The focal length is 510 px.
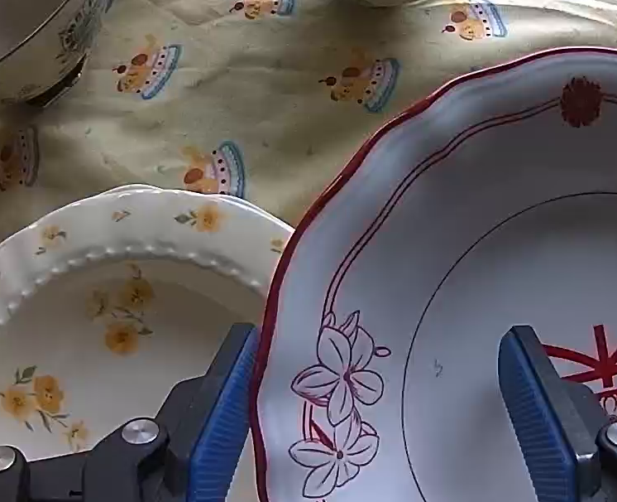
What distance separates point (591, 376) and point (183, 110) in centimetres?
21.4

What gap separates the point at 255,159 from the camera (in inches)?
9.11

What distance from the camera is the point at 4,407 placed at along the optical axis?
179 mm

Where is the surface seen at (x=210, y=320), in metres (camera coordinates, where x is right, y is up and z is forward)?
(-0.037, -0.026, 0.186)

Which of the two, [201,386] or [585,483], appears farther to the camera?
[201,386]

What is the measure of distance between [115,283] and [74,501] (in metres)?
0.126

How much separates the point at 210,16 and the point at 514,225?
214 mm

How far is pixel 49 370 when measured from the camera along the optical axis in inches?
7.48

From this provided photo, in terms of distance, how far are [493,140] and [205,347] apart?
0.125 metres

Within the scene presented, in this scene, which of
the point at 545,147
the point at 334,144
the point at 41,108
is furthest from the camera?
the point at 41,108

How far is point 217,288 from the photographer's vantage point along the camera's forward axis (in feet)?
0.598

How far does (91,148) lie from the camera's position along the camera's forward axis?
0.239 m

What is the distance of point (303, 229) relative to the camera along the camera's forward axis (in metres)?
0.116

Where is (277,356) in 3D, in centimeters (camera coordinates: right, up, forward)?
(-0.7, -2.4, 11.2)

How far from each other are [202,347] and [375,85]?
0.480 feet

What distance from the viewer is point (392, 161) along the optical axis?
11.7 cm

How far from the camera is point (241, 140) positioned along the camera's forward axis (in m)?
0.236

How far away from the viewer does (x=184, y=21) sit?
263 millimetres

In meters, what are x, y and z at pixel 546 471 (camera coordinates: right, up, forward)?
(0.042, -0.042, 0.081)

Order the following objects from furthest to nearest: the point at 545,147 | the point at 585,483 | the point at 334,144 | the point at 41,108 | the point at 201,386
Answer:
the point at 41,108 → the point at 334,144 → the point at 545,147 → the point at 201,386 → the point at 585,483

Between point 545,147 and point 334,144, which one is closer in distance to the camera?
point 545,147

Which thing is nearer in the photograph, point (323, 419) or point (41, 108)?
point (323, 419)

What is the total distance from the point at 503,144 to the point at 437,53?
0.144 meters
